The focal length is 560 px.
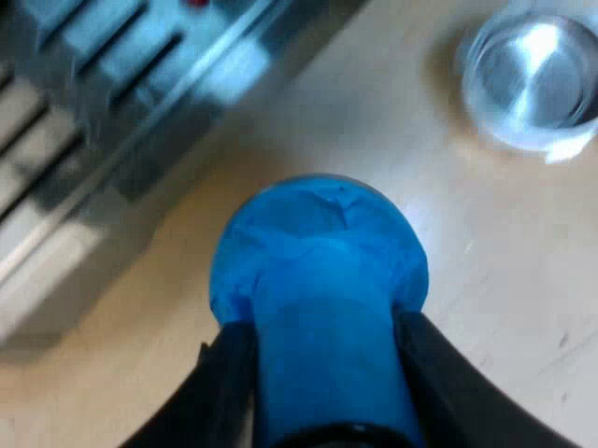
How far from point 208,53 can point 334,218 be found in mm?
101

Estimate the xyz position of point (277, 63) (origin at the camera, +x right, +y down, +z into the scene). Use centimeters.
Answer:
(-1.0, -6.2, 20.2)

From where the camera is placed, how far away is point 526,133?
0.24 meters

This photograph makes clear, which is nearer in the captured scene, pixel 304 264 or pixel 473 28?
pixel 304 264

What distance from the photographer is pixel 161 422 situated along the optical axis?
0.08m

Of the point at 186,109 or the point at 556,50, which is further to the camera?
the point at 556,50

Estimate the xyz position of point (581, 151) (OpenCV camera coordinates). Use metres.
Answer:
(0.122, -0.039, 0.254)

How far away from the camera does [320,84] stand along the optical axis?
0.821 feet

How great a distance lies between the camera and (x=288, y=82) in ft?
0.82

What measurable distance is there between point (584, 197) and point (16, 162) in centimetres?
23.1

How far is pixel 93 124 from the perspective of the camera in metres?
0.19

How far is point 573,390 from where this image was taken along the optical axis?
0.851ft

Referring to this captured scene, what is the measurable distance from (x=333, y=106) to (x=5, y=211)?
13.6 centimetres

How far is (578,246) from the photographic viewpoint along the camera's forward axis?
256 millimetres

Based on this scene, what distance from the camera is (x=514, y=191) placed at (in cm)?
25.5

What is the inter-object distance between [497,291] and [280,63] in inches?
5.46

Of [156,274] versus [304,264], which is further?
[156,274]

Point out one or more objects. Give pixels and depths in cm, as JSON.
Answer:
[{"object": "blue tamper", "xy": [318, 271], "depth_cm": 10.9}]
